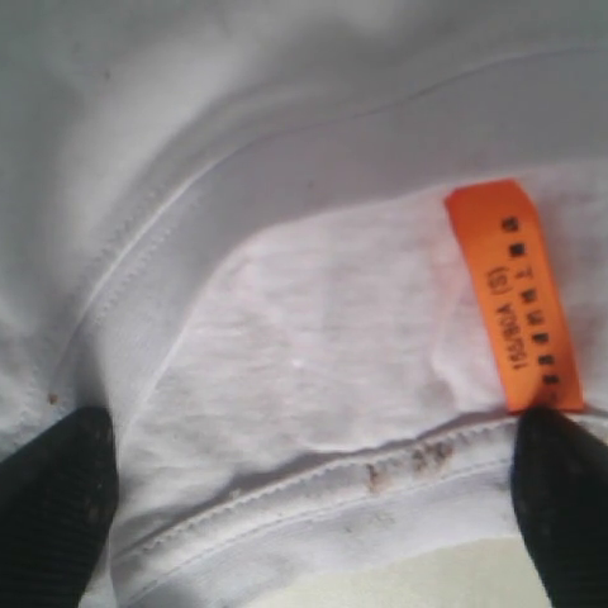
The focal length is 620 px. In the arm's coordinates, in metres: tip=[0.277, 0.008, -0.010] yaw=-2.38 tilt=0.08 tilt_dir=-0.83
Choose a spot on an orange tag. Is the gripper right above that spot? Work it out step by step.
Orange tag: at (494, 215)
Going straight down, the gripper lands at: (320, 447)
Offset right in the image ≈ 0.026 m
Offset up in the image ≈ 0.048 m
Image right, in the arm's axes = (cos(yaw), sin(yaw)) = (cos(-2.38), sin(-2.38)) = (-0.724, -0.690)
Image up, in the arm's axes = (-sin(yaw), cos(yaw)) = (0.690, -0.724)
Move = offset right * image right + offset up * image up = 0.026 * (-0.724, -0.690) + 0.048 * (0.690, -0.724) = (0.014, -0.053) m
Goal = tip + move = (0.277, 0.008) + (0.014, -0.053) = (0.291, -0.045) m
Distance to move = sqrt(0.014^2 + (-0.053)^2) = 0.055 m
Lined up (within 0.02 m)? 0.055 >= 0.02, so no
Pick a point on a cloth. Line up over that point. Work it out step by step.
Cloth: at (114, 152)
Going straight down, the gripper lands at: (320, 447)
Offset right in the image ≈ -0.037 m
Offset up in the image ≈ 0.056 m
Image right, in the arm's axes = (cos(yaw), sin(yaw)) = (cos(-2.38), sin(-2.38)) = (-0.724, -0.690)
Image up, in the arm's axes = (-sin(yaw), cos(yaw)) = (0.690, -0.724)
Move = offset right * image right + offset up * image up = -0.037 * (-0.724, -0.690) + 0.056 * (0.690, -0.724) = (0.065, -0.015) m
Goal = tip + move = (0.277, 0.008) + (0.065, -0.015) = (0.342, -0.007) m
Distance to move = sqrt(0.065^2 + (-0.015)^2) = 0.067 m
Lined up before moving (within 0.02 m)? 0.067 >= 0.02, so no
